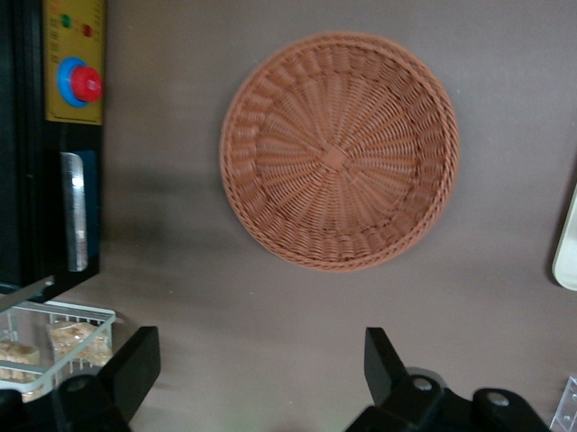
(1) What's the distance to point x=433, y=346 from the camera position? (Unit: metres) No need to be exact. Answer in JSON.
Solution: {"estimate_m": 0.54}
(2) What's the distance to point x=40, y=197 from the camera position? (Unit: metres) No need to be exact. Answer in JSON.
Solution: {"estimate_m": 0.40}
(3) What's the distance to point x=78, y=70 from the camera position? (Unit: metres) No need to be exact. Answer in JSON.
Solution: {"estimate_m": 0.42}
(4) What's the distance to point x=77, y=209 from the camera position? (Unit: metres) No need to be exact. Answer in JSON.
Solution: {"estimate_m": 0.43}
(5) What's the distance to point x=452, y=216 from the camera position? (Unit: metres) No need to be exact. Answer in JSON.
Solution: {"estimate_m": 0.49}
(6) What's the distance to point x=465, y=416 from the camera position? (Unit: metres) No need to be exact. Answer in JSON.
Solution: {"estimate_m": 0.10}
